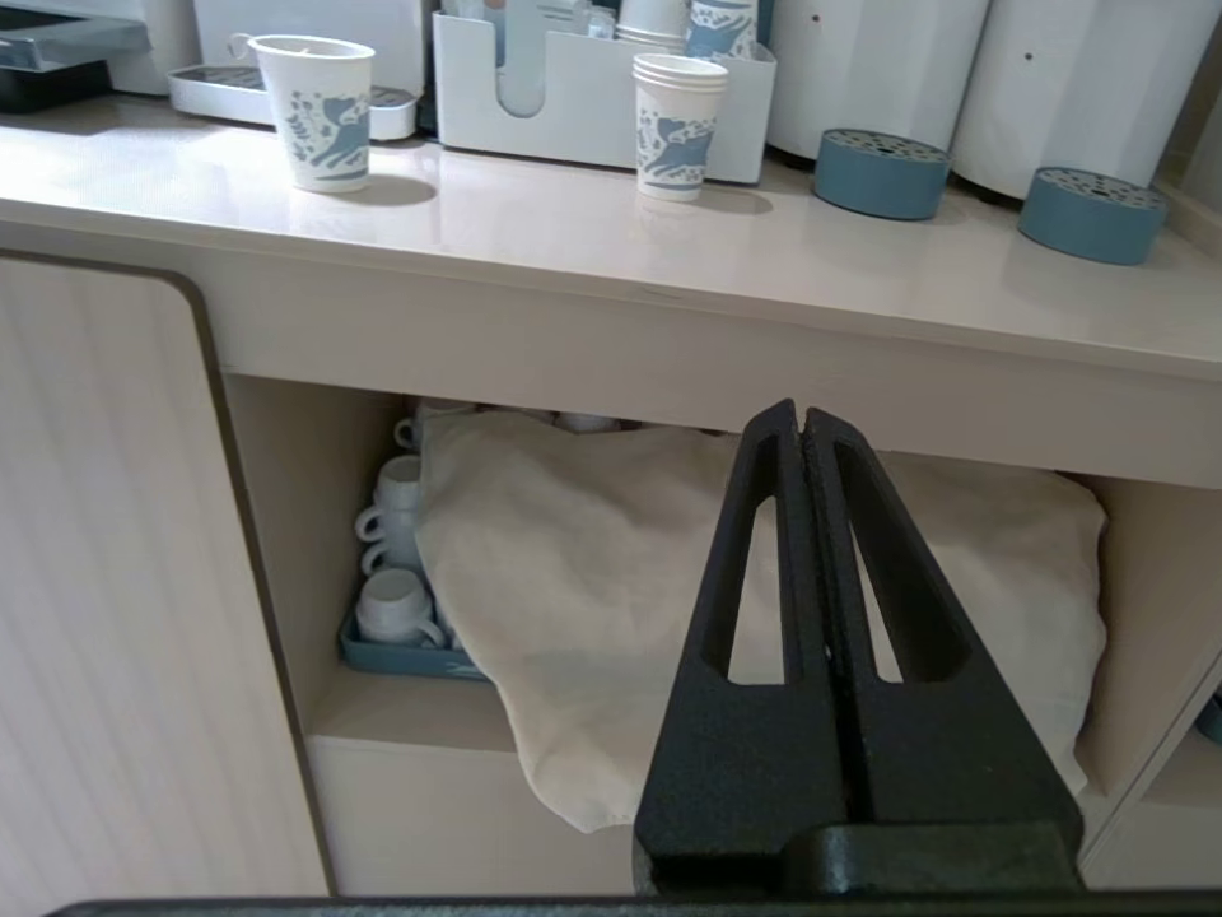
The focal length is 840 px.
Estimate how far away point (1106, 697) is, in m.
0.880
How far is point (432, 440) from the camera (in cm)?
85.6
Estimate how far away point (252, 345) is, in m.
0.554
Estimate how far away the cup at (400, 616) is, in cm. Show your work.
Actual size ~ 7.4 cm
Edges: (399, 645), (404, 571)
Apparent size = sqrt((404 - 399)**2 + (645 - 571)**2) = 74 px
Distance = focal length * actual size / apparent size = 840 * 7.4 / 74 = 84.0 cm
